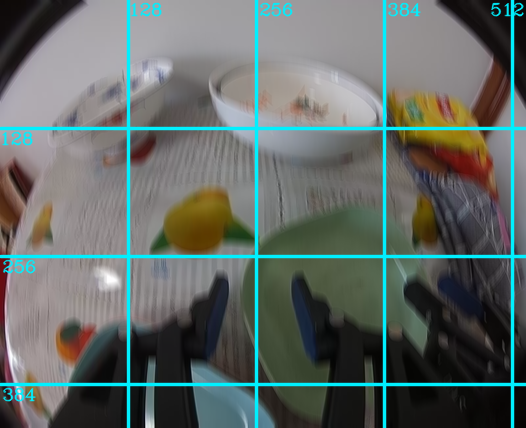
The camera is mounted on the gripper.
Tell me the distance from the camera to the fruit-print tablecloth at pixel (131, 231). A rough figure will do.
16 cm
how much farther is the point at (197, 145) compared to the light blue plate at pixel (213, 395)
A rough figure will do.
12 cm
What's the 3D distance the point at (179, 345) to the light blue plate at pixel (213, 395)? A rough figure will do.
7 cm
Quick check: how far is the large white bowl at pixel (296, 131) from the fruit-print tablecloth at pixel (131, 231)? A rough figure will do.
16 cm
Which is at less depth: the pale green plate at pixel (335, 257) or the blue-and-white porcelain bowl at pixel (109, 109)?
the pale green plate
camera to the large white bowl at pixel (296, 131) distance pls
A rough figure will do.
14 cm
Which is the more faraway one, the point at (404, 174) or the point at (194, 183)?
the point at (404, 174)
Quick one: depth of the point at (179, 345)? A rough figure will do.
6 cm
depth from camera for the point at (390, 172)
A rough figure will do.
21 cm
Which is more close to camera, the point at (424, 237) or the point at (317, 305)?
the point at (317, 305)
